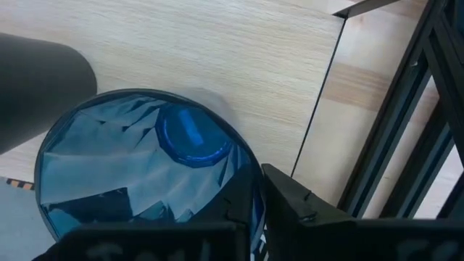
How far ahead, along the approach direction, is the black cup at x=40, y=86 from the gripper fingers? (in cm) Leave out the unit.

3.4

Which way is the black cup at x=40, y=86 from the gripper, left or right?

left

